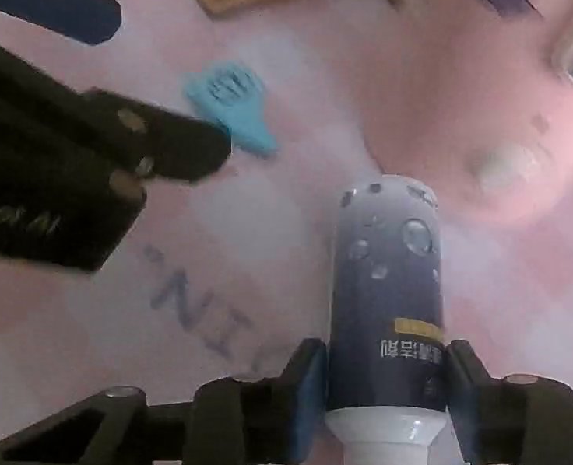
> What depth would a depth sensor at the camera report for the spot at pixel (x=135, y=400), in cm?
Roughly 8.9 cm
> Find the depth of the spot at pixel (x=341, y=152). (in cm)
Roughly 21.2 cm
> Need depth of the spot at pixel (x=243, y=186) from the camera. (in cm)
Roughly 20.1 cm
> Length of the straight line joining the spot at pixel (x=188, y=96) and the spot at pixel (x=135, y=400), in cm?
Roughly 14.3 cm
